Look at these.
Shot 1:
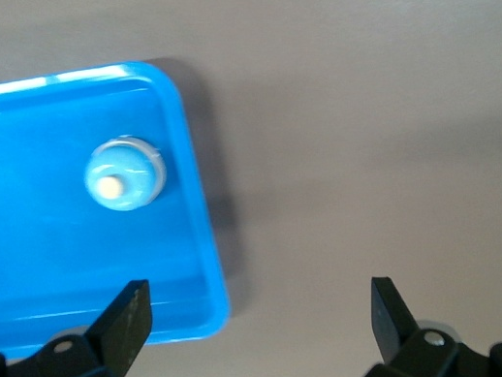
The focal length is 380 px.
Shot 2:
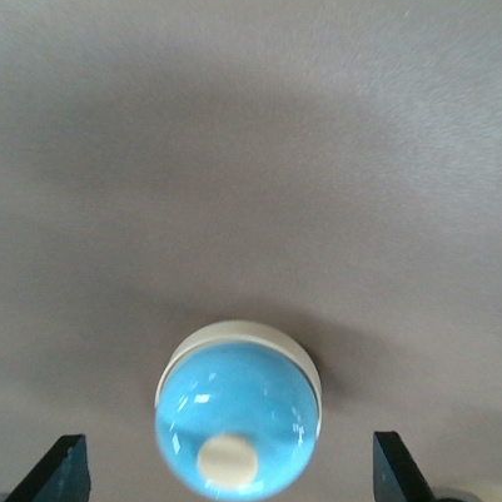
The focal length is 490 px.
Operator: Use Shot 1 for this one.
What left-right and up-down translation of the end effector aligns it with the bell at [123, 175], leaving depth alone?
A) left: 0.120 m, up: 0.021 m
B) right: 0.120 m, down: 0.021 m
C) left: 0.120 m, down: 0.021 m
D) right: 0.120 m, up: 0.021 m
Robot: A)
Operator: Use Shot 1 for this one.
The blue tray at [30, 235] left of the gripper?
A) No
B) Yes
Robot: B)
